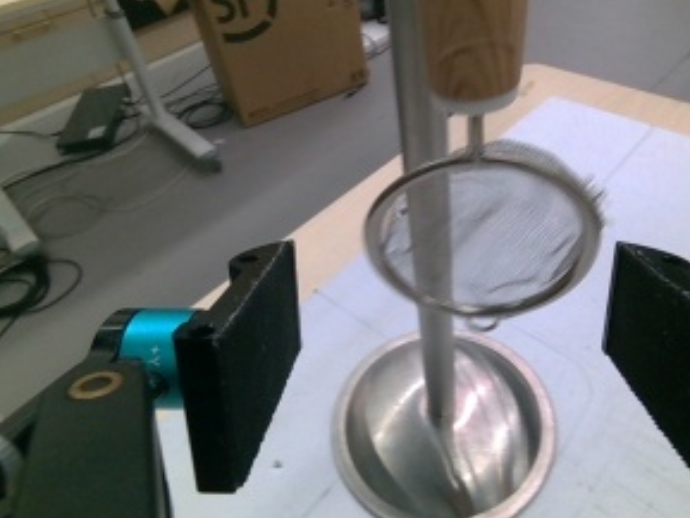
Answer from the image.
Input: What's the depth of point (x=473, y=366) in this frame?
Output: About 36.6 centimetres.
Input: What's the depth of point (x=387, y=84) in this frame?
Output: About 204.1 centimetres.
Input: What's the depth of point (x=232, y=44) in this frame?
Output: About 173.8 centimetres.
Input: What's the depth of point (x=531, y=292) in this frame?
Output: About 18.2 centimetres.
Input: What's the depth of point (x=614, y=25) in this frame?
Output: About 211.9 centimetres.
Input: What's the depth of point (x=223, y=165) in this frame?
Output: About 179.1 centimetres.
